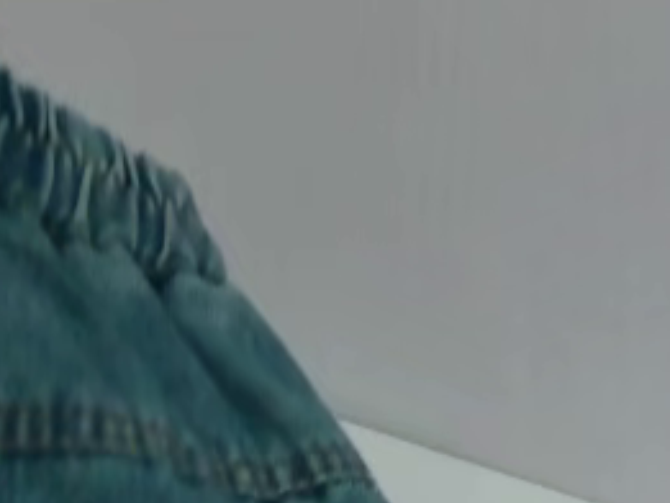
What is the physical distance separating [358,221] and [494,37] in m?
0.08

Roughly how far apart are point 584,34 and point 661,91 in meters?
0.03

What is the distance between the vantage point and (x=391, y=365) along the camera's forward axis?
20.00 inches

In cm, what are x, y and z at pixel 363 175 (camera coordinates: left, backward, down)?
(-0.9, -49.4, -2.4)

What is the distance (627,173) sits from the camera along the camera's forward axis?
1.436 feet

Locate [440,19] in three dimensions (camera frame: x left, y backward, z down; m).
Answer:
(-0.031, -0.461, -0.068)

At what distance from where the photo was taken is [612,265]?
0.45 metres

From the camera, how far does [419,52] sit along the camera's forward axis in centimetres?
46.9

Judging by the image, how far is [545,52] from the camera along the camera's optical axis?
17.47 inches

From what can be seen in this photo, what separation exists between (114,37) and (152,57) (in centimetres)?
1.8

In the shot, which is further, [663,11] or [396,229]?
[396,229]

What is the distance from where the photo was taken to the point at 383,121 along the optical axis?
484 millimetres

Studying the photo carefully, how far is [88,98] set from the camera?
0.56m

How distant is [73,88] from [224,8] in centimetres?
8.0

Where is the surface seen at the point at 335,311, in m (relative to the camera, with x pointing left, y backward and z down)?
(0.000, -0.516, 0.020)

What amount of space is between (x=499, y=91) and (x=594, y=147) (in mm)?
34

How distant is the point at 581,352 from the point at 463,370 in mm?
44

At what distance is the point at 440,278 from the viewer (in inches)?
19.16

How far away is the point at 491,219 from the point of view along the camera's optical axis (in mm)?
470
